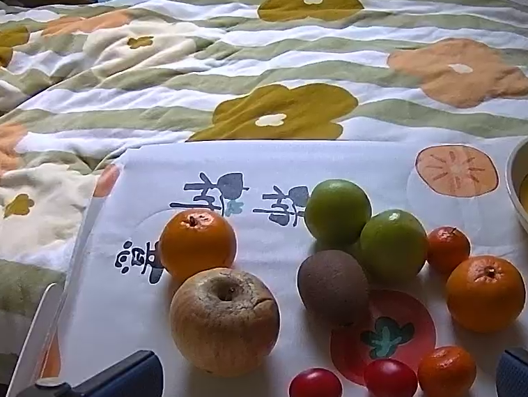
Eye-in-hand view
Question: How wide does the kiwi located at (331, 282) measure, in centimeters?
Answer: Around 5.0 cm

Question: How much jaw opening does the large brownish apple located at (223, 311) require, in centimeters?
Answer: Around 6.9 cm

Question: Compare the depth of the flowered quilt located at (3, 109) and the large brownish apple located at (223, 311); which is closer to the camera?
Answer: The large brownish apple

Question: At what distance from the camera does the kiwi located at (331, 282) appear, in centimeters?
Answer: Around 36.4 cm

